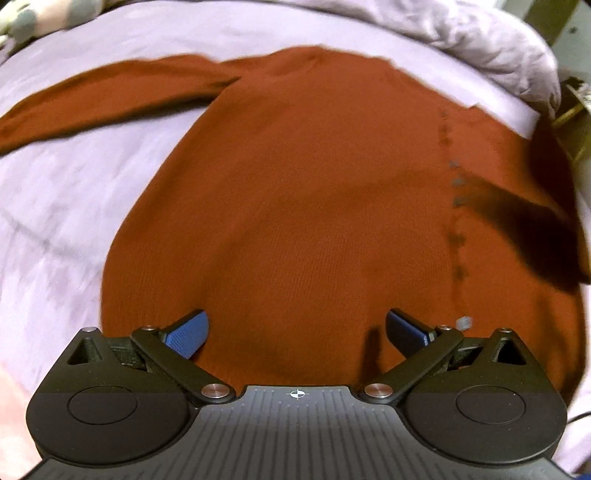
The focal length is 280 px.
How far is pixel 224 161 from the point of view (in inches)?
7.62

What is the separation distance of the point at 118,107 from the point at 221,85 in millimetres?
108

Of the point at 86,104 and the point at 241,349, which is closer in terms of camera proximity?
the point at 241,349

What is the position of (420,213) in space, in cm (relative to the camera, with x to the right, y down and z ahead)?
(10.1, -2.4, 20.8)

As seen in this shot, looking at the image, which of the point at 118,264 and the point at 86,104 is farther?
the point at 86,104

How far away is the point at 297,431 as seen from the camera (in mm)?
48

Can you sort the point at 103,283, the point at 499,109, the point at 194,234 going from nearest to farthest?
the point at 103,283 < the point at 194,234 < the point at 499,109

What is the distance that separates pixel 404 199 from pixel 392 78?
9.12 inches

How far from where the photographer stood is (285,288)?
6.27 inches

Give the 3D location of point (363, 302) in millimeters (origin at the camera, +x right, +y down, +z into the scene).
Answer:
(41, 36, 163)

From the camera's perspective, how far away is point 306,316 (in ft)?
0.504

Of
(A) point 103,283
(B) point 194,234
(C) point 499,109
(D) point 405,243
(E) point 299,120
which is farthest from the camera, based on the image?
(C) point 499,109

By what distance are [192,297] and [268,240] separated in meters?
0.057

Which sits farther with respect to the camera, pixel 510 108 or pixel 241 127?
pixel 510 108

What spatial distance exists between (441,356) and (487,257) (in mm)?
181

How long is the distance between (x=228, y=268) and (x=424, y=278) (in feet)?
0.437

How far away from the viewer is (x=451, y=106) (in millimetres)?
332

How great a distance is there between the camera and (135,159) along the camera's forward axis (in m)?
0.196

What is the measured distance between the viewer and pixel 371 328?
0.517 ft

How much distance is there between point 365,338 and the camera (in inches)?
6.08

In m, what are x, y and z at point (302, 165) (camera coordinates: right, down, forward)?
(0.005, -0.059, 0.204)

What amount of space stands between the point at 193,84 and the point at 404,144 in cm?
21.8

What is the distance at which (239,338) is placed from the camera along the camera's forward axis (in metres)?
0.146
